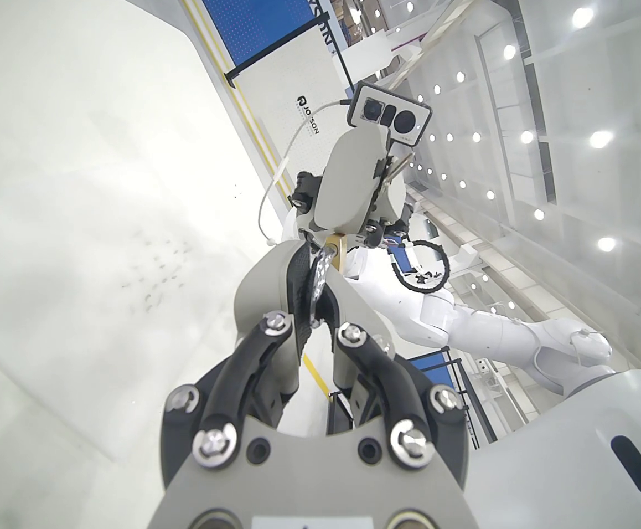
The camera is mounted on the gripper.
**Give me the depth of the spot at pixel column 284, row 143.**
306 centimeters

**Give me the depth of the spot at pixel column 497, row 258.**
677 centimeters

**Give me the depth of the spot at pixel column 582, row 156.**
470 centimeters

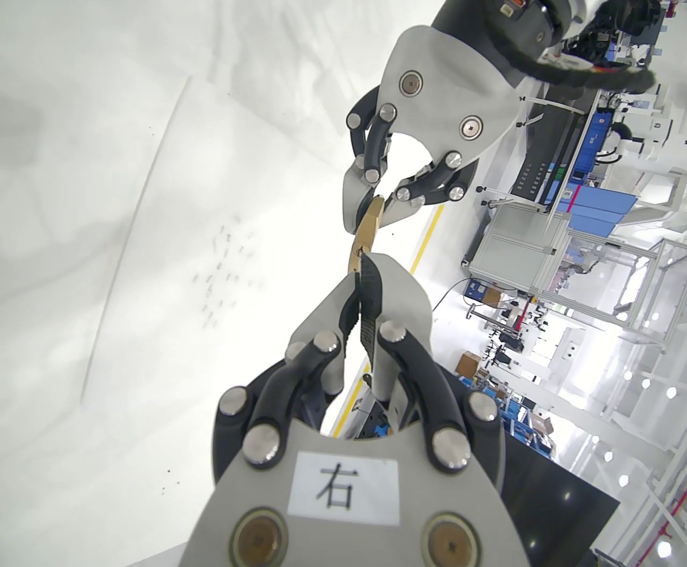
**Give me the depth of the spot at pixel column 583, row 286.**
258 centimeters

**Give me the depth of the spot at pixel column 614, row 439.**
382 centimeters

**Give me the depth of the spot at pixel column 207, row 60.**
19 centimeters

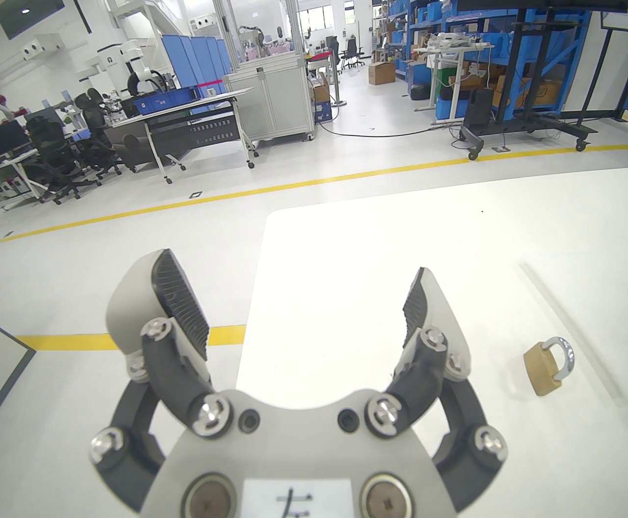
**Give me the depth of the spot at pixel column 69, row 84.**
423 centimeters

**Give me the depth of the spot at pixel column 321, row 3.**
520 centimeters

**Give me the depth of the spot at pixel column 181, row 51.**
506 centimeters

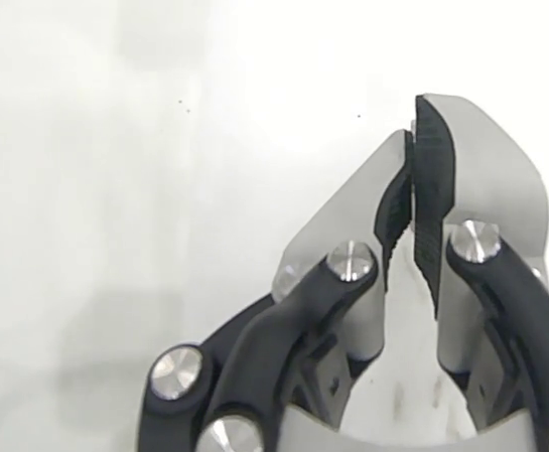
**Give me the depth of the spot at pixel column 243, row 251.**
18 centimeters

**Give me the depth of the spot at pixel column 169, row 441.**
7 centimeters

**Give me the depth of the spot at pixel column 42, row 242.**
18 centimeters

